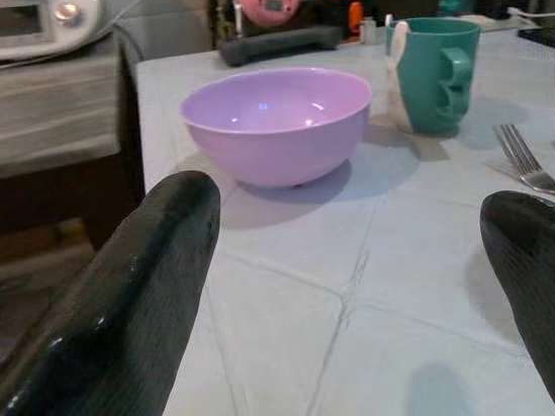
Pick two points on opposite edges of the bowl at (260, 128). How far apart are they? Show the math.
Physical size ≈ 11.8 cm
Edge pixels: (189, 132), (366, 124)
Size in pixels = √((366 - 189)² + (132 - 124)²) = 177 px
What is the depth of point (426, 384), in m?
0.174
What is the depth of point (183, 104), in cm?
29.8
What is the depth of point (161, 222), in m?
0.072
